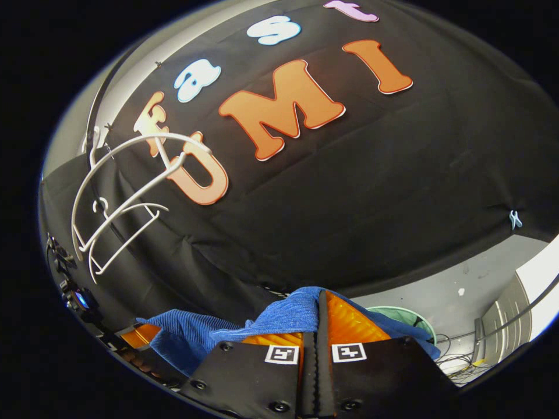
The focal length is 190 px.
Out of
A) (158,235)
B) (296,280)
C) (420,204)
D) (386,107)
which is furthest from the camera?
(296,280)

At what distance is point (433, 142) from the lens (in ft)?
1.540

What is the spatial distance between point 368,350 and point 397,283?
1169mm

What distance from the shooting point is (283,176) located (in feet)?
2.218

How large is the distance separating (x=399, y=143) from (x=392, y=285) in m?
0.941

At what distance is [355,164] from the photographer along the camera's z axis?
595 mm

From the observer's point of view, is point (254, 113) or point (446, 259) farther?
point (446, 259)

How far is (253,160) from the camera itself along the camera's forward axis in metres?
0.663

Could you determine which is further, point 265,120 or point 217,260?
point 217,260

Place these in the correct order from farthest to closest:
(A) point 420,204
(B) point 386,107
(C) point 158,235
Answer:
(C) point 158,235
(A) point 420,204
(B) point 386,107

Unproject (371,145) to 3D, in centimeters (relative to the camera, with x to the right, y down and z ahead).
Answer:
(30.3, -25.2, 54.8)

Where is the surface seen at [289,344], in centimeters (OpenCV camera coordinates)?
(0.1, 7.9, 7.3)

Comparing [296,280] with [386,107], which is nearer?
[386,107]

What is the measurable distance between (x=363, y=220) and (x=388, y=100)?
540mm

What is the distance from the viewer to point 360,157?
57.8cm

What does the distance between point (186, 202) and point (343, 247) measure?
2.475 feet

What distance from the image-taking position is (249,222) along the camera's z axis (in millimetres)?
812

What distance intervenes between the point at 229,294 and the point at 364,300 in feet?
2.943

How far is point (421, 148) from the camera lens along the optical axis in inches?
19.56

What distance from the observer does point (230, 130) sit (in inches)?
24.56

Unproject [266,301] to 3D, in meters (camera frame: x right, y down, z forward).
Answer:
(-0.097, 0.599, 0.967)

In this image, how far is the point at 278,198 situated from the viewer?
2.390 ft

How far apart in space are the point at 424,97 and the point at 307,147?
511 mm
